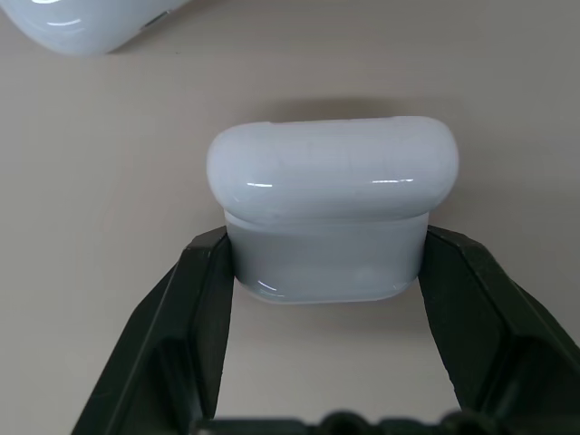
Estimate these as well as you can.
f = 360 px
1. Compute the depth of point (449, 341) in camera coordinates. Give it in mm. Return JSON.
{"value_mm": 76}
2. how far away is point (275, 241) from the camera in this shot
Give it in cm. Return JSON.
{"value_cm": 8.3}
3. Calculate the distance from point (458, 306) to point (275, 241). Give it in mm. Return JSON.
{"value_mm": 41}
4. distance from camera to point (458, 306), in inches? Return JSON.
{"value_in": 2.9}
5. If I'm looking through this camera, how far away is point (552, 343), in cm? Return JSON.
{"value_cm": 5.8}
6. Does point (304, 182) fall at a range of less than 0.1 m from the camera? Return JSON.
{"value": true}
